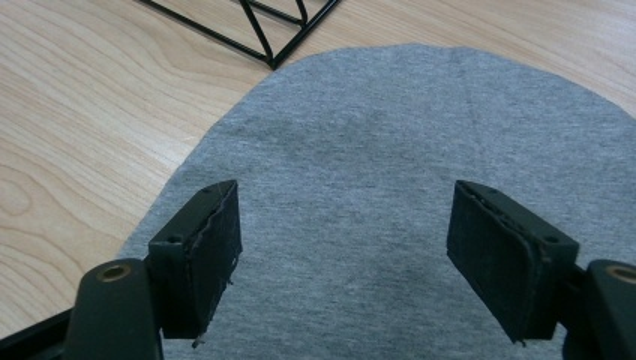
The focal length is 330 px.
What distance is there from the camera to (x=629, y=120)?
0.492 feet

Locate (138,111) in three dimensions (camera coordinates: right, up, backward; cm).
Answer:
(-8.8, 3.3, -15.9)

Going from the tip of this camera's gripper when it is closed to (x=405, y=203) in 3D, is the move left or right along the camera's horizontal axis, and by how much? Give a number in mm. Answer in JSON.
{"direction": "right", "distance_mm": 27}

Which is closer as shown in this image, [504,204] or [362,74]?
[504,204]

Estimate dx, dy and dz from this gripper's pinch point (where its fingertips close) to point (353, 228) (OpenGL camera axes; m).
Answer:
(0.005, -0.013, -0.016)

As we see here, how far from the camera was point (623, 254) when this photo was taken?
125 mm

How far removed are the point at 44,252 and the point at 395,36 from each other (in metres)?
0.196

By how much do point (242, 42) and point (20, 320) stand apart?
0.513 ft

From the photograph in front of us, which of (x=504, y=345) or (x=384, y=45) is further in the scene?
(x=384, y=45)

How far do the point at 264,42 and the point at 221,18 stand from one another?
4.5cm

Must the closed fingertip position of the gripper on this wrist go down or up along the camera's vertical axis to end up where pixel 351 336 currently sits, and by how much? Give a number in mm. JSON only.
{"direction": "down", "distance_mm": 47}

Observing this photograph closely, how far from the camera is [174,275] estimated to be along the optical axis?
0.064 meters

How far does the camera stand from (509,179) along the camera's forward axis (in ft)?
0.451

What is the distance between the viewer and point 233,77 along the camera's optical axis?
6.68 inches

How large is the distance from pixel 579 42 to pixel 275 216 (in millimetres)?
198

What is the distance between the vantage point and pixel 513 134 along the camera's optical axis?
0.147 metres

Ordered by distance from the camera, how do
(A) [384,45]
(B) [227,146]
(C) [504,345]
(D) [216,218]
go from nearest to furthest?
(D) [216,218]
(C) [504,345]
(B) [227,146]
(A) [384,45]

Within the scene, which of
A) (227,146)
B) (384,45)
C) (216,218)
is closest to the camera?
(216,218)

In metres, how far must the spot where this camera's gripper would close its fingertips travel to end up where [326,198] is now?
0.022

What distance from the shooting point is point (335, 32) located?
18.5 cm

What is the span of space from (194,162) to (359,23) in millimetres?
125

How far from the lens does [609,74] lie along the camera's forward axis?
0.571 ft

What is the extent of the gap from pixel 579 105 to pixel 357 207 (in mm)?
120

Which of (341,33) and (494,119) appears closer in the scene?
(494,119)

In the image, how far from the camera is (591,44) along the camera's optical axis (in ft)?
0.603

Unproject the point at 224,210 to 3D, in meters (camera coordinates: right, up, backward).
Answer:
(-0.024, -0.008, -0.083)

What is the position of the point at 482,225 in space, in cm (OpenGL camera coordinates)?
(4.1, -1.1, -8.0)
